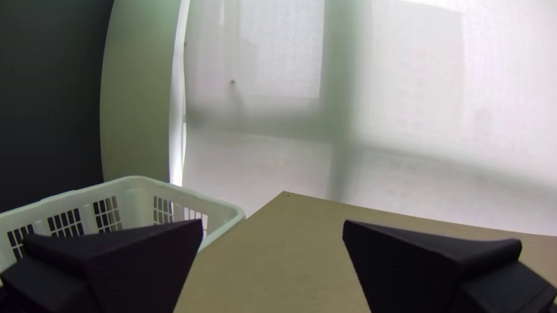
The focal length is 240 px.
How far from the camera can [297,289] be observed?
0.261 m

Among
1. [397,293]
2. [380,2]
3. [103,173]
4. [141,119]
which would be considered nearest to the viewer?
[397,293]

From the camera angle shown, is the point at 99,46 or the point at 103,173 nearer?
the point at 99,46

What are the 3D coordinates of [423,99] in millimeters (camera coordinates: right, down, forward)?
(363, -146, 512)

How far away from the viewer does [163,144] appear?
2.599ft

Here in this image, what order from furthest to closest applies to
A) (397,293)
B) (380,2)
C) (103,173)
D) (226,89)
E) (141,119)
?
(103,173)
(141,119)
(226,89)
(380,2)
(397,293)

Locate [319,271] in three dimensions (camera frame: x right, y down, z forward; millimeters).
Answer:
(57, 157, 300)

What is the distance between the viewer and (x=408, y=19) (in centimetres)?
48.1

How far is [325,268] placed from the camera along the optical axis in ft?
1.008

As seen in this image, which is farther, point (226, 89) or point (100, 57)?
point (100, 57)

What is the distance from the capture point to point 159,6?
28.00 inches

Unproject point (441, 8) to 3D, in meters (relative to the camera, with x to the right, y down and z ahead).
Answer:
(0.436, -0.398, 0.434)

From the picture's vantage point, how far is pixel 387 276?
0.224 ft

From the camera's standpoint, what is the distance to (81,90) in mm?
797

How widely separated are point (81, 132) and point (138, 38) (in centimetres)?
50.8

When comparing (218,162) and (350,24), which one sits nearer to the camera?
(350,24)

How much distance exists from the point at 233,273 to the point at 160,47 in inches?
31.77

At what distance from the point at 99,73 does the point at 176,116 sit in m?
0.595

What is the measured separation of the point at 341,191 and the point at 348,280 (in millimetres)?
361

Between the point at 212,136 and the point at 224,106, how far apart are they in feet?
0.332

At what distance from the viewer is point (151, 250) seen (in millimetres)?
62

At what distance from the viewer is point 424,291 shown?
0.165 ft

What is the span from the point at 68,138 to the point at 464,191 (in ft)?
4.837
